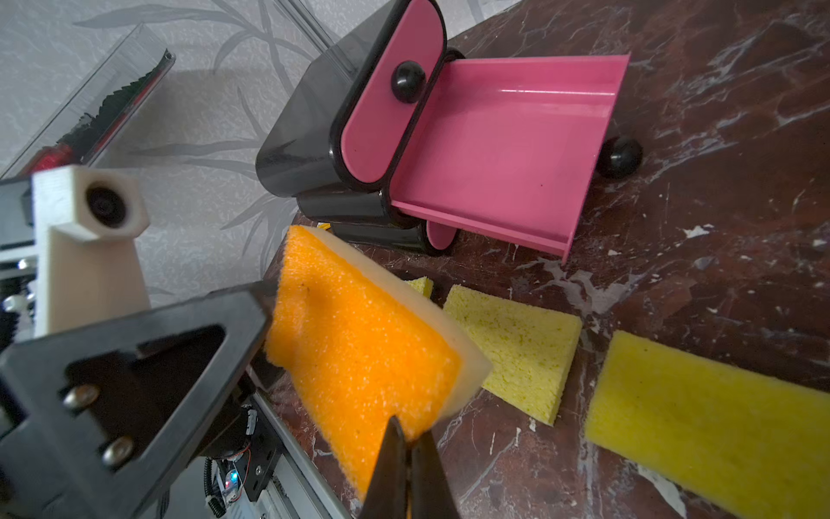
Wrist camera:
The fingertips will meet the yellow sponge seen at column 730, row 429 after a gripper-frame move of 17 cm right, 5 cm down and 4 cm forward.
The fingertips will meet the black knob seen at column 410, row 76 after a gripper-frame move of 0 cm right, 11 cm up and 22 cm forward.
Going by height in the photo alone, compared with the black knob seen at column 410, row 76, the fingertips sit lower.
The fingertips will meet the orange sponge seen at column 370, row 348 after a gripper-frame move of 1 cm left, 2 cm up and 1 cm forward.
